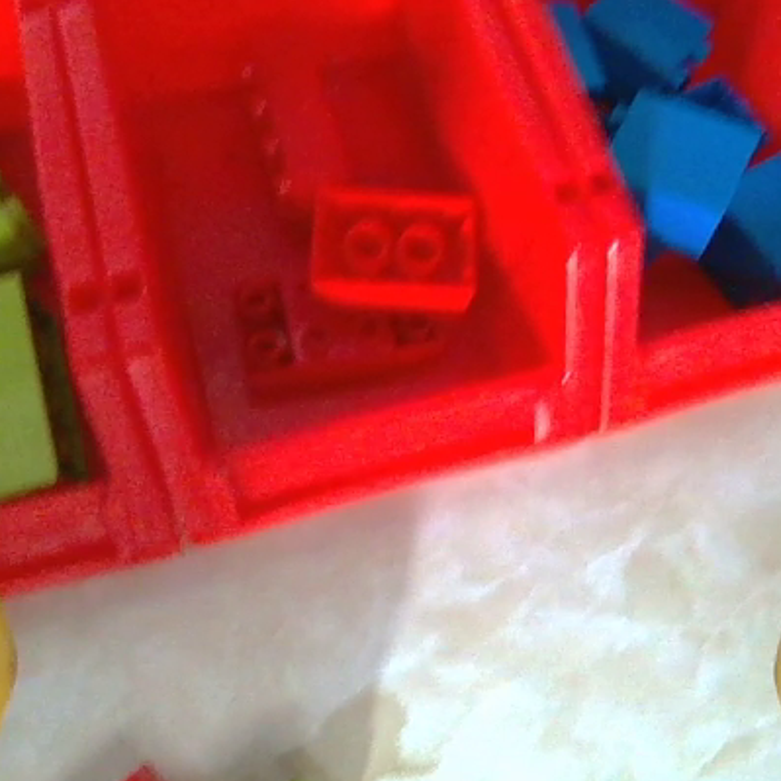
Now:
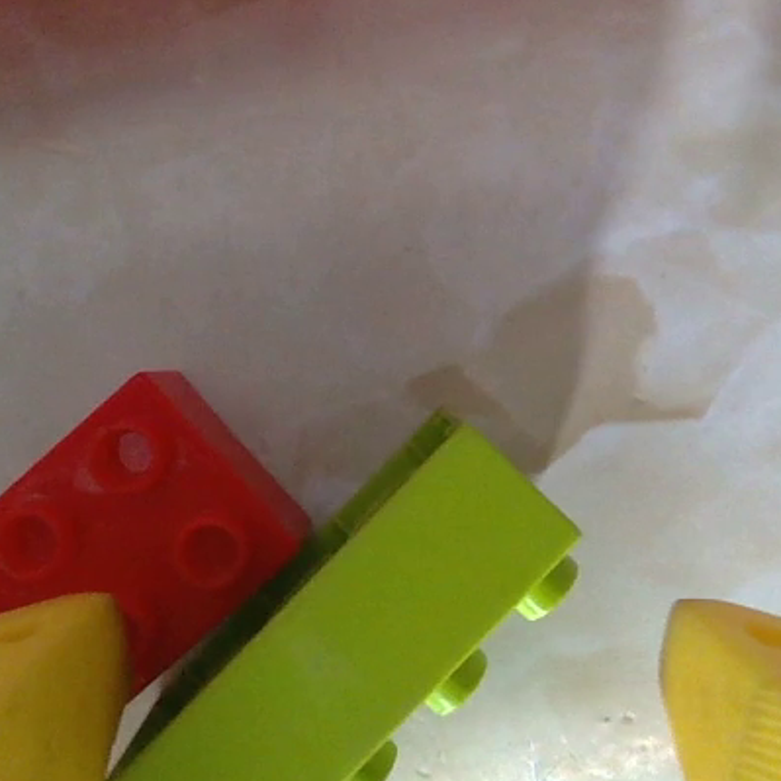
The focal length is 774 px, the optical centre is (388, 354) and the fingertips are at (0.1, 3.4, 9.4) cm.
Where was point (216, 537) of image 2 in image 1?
out of view
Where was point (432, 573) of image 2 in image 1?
out of view
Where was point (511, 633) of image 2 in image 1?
out of view
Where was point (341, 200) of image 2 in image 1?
[242, 656]
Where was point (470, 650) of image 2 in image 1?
out of view
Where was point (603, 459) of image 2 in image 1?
out of view
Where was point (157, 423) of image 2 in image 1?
out of view
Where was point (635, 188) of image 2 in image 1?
[396, 642]
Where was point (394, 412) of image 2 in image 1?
[267, 777]
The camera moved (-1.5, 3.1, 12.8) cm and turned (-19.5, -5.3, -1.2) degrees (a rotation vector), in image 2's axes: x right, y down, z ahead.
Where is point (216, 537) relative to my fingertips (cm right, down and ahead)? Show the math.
In image 1: out of view, so can't triangulate
Estimated depth ≈ 9.7 cm
Right of the camera = (x - centre x) * depth / focal length = (216 - 388) * 9.7 / 774 = -2.2 cm
Down from the camera = (y - centre y) * depth / focal length = (537 - 354) * 9.7 / 774 = 2.3 cm
Offset = (right, down, depth) - fingertips = (-2.2, 2.3, 9.7) - (0.1, 3.4, 9.4) = (-2.3, -1.1, 0.3) cm
Between the fingers? maybe
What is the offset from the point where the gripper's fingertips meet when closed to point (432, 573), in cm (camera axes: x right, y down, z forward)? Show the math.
In image 1: out of view, so can't triangulate
Estimated depth ≈ 8.8 cm
Right of the camera = (x - centre x) * depth / focal length = (432 - 388) * 8.8 / 774 = 0.5 cm
Down from the camera = (y - centre y) * depth / focal length = (573 - 354) * 8.8 / 774 = 2.5 cm
Offset = (right, down, depth) - fingertips = (0.5, 2.5, 8.8) - (0.1, 3.4, 9.4) = (0.4, -0.9, -0.6) cm
Between the fingers? maybe
